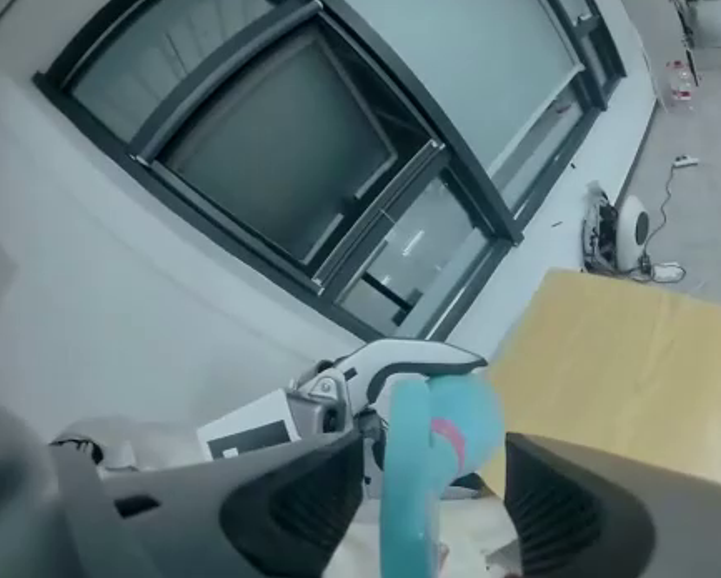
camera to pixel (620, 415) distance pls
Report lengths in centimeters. approximately 28.7 centimeters
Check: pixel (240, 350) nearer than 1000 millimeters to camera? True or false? true
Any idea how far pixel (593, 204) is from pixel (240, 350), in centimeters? approximately 181.4 centimeters
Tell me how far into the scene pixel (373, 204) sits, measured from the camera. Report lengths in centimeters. approximately 104.8 centimeters
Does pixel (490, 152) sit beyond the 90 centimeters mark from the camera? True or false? true
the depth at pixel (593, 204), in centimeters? approximately 101.7 centimeters
